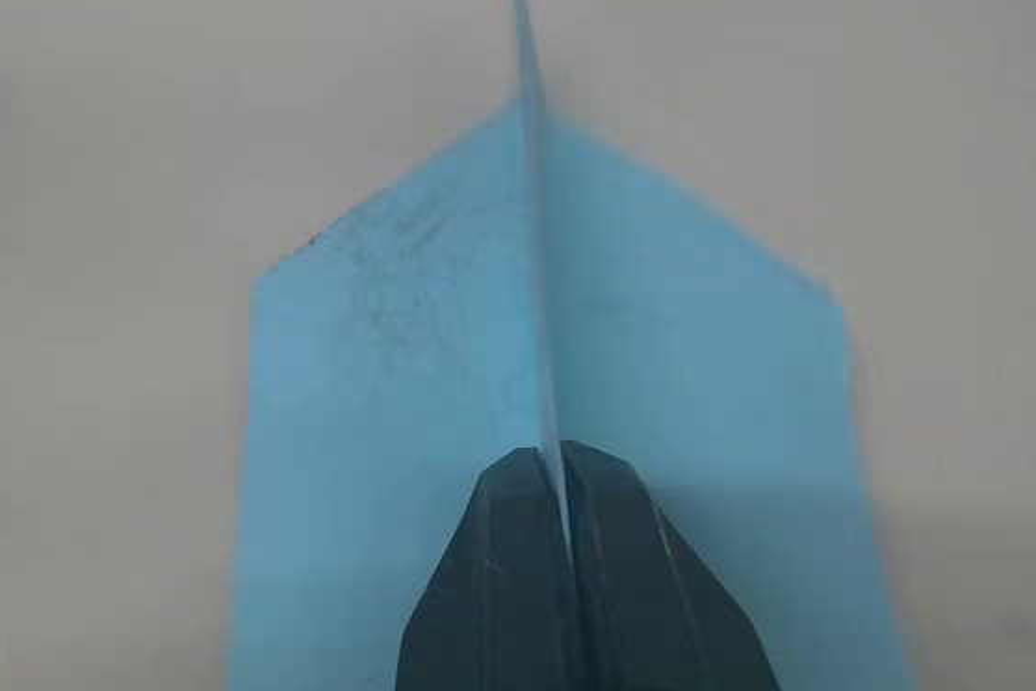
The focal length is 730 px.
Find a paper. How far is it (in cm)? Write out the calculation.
Position in the image: (381, 394)
Endpoints: (251, 384), (846, 392)
Span in the image = √((846 − 251)² + (392 − 384)²) = 595 px
True span ≈ 8.9 cm
Distance = focal length × true span ÷ span in the image = 730 × 8.9 ÷ 595 = 10.9 cm
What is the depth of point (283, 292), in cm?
11.6
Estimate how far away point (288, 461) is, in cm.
10.4
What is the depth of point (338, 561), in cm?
9.8
